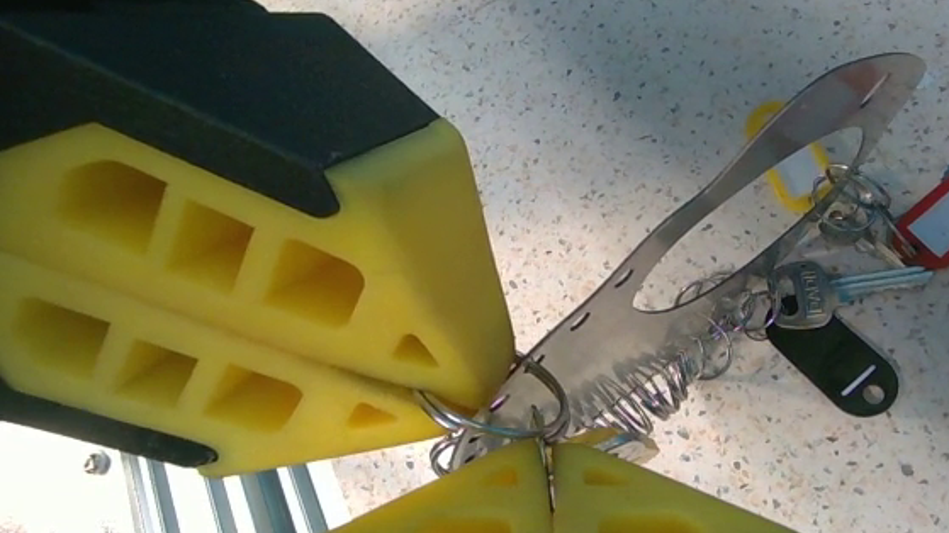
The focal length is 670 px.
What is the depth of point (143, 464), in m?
0.321
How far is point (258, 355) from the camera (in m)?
0.082
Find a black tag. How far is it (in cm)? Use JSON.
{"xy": [832, 355], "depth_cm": 22.2}
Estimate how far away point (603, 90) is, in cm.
29.2
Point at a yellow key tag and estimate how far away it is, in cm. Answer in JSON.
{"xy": [793, 177], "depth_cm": 24.9}
